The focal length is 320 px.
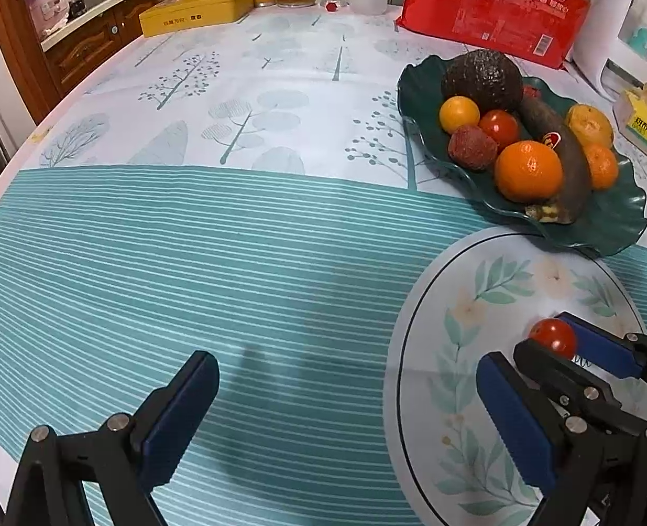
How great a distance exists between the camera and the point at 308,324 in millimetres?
149

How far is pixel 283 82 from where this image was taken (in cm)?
26.0

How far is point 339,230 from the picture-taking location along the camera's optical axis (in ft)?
0.58

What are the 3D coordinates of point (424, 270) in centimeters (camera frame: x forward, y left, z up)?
(16.3, -5.2, -0.4)

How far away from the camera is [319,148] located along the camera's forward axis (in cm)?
21.0

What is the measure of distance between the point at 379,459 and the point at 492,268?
0.385ft

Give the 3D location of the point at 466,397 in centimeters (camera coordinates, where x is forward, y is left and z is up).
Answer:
(12.9, -6.5, -6.2)

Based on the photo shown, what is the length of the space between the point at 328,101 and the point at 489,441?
260mm

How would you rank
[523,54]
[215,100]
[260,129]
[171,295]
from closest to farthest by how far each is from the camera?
1. [171,295]
2. [260,129]
3. [215,100]
4. [523,54]

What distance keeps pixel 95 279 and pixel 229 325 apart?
96 millimetres

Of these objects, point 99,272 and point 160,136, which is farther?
point 160,136

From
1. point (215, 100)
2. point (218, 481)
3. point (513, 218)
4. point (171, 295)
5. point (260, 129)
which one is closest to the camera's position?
point (218, 481)

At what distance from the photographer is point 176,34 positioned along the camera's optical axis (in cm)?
36.9

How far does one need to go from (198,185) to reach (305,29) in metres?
0.30

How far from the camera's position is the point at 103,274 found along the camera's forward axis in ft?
0.53

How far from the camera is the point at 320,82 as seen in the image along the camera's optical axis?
260 millimetres

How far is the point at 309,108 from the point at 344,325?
6.99 inches

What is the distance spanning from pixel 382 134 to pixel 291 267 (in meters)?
0.13

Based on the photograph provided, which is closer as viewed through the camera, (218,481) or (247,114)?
(218,481)

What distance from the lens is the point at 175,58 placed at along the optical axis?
12.24 inches

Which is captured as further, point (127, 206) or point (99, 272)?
point (127, 206)

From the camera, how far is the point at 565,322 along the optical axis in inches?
4.91

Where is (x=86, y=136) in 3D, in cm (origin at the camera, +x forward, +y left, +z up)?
(23.7, 23.7, 12.4)
